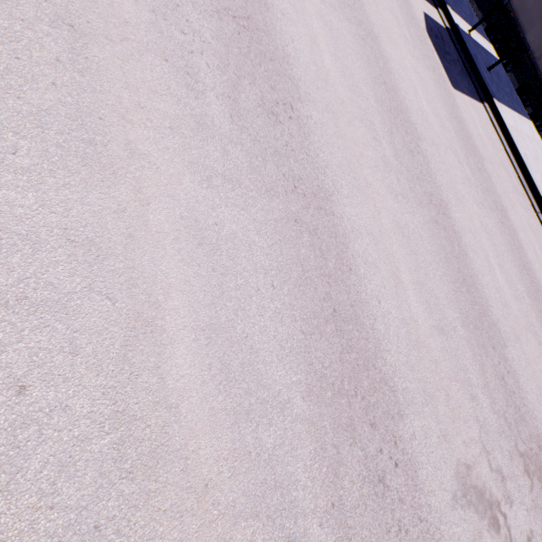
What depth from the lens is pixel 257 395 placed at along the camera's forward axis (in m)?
2.66

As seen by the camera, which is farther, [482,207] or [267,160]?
[482,207]

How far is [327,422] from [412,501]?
5.02 ft

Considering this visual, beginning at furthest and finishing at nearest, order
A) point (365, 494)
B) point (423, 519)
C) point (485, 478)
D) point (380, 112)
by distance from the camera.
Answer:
point (380, 112), point (485, 478), point (423, 519), point (365, 494)

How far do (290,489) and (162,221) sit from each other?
2.86 metres

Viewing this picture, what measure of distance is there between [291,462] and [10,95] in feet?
13.9

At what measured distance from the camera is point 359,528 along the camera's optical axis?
9.12 ft

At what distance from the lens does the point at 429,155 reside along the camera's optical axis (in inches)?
261

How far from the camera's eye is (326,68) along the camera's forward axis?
5355 mm

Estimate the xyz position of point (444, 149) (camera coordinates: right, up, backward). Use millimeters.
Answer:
(4616, 3239, -7223)

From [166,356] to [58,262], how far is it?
45.3 inches

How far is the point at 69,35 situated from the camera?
9.27 feet

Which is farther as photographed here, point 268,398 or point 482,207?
point 482,207

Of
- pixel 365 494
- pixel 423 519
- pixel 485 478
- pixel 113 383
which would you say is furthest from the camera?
pixel 485 478

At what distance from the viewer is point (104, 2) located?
3.18 meters

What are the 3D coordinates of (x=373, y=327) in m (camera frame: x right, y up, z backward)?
(1.44, -0.79, -3.79)

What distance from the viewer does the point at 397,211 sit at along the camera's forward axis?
199 inches

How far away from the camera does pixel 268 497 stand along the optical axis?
2438 mm

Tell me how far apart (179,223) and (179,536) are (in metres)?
2.62

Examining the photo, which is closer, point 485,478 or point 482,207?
point 485,478

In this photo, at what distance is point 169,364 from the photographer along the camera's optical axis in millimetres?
2361

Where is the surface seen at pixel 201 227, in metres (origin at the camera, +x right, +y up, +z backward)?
(-0.75, 0.47, -2.92)

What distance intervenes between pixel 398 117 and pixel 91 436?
25.6ft
